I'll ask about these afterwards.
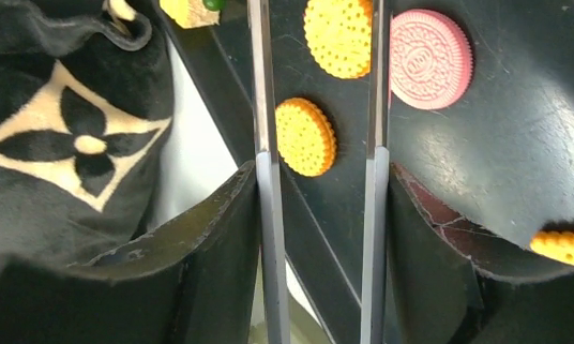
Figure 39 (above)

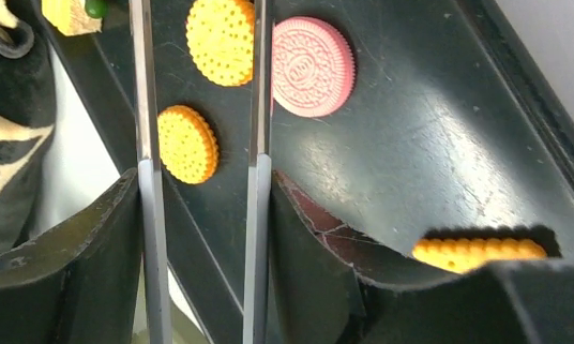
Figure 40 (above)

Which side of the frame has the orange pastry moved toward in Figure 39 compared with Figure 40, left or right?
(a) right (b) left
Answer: a
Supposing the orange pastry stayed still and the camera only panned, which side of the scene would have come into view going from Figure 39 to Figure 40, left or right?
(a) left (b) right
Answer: b
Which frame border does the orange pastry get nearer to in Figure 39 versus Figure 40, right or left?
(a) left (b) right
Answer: b
